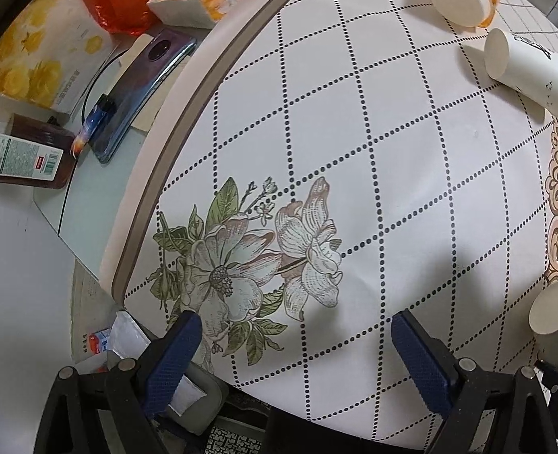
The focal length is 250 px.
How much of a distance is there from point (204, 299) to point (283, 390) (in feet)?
0.312

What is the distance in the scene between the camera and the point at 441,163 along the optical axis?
145 millimetres

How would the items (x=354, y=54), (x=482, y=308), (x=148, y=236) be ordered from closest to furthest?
(x=482, y=308) < (x=354, y=54) < (x=148, y=236)

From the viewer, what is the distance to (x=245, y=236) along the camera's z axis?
0.173 metres

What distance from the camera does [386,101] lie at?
15.4 cm

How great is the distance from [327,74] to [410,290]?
0.171 metres

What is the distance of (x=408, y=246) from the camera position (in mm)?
150

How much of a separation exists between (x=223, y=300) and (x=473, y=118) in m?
0.246

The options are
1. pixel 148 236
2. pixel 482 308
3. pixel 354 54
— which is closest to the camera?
pixel 482 308

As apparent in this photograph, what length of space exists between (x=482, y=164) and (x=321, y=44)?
6.34 inches

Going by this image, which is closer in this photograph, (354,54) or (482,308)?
(482,308)

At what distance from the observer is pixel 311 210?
0.165 m

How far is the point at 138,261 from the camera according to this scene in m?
0.194

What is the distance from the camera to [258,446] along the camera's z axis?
1.530 ft

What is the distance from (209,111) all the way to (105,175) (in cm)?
13.4

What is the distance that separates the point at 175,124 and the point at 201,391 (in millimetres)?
557

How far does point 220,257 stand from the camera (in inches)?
6.99

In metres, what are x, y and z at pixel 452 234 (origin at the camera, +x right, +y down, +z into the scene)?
(0.121, 0.004, 0.143)

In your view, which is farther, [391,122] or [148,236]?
[148,236]

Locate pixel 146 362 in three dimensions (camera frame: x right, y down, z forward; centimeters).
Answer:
(-4.8, 4.6, 6.9)

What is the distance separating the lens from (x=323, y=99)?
6.45 inches

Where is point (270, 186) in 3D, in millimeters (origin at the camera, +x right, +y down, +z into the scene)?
(-6, -28, 171)

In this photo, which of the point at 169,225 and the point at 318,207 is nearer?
the point at 318,207
